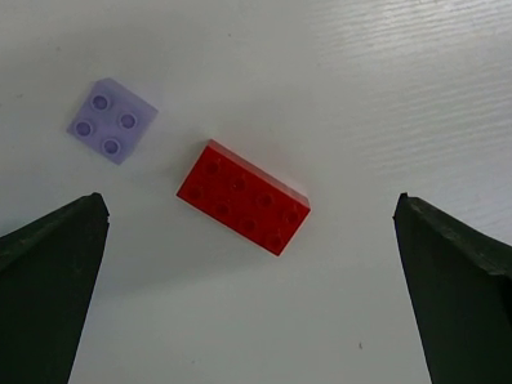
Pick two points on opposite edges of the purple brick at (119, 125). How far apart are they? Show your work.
Physical size ≈ 3.3 cm
Endpoints: (83, 101), (140, 139)
Size in pixels = √((140 - 83)² + (139 - 101)²) = 69 px
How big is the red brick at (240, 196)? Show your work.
Physical size ≈ 6.4 cm
Endpoints: (192, 166), (297, 231)
Size in pixels = √((297 - 192)² + (231 - 166)²) = 123 px
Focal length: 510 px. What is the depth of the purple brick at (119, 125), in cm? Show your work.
Distance from the camera = focal length · physical size / size in pixels = 510 · 3.3 / 69 = 24.4 cm
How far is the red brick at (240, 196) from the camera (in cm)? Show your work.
Distance from the camera = focal length · physical size / size in pixels = 510 · 6.4 / 123 = 26.5 cm
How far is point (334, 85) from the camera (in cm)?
26.8
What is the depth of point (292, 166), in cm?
27.7
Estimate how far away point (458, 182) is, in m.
0.280
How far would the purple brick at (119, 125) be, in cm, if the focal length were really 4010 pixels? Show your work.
Distance from the camera = focal length · physical size / size in pixels = 4010 · 3.3 / 69 = 191.8 cm
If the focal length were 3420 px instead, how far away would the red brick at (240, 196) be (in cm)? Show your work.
Distance from the camera = focal length · physical size / size in pixels = 3420 · 6.4 / 123 = 178.0 cm
